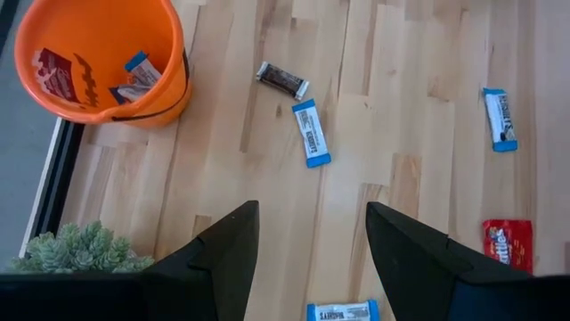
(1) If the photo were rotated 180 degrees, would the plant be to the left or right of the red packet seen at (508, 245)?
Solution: right
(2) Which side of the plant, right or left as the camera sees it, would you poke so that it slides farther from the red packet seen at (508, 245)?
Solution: right
